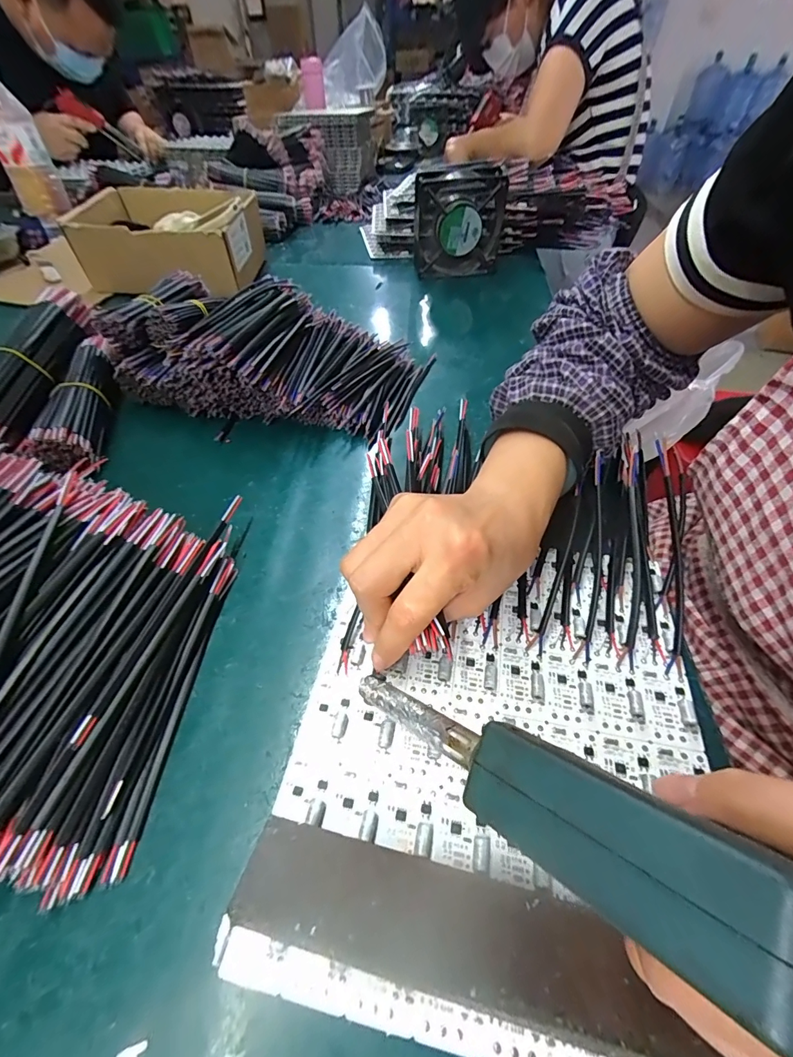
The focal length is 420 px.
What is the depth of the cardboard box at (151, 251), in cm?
58.4
